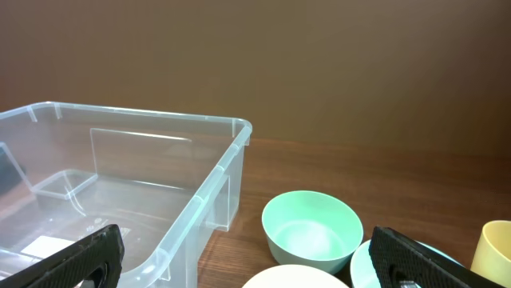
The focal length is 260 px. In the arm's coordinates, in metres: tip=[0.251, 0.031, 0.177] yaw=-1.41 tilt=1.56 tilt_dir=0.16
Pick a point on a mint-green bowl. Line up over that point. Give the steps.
Mint-green bowl: pixel (310, 228)
Going straight down, the gripper lands: below the image
Gap right in the image ≈ 0.080 m
Gap up in the image ≈ 0.204 m
Image right, in the arm's axes = (cos(yaw), sin(yaw)) = (cos(-1.41), sin(-1.41)) = (0.160, -0.987)
Image up, in the arm's axes = (-sin(yaw), cos(yaw)) = (0.987, 0.160)
Move = gap right · image right + gap up · image up = 0.080 · (0.160, -0.987) + 0.204 · (0.987, 0.160) = (0.214, -0.046) m
Target = tip + move = (0.251, 0.031) + (0.214, -0.046) = (0.465, -0.015) m
Distance to move = √(0.214² + (-0.046)²) = 0.219 m
Lined up before the move (within 0.02 m)? 0.219 ≥ 0.02, so no
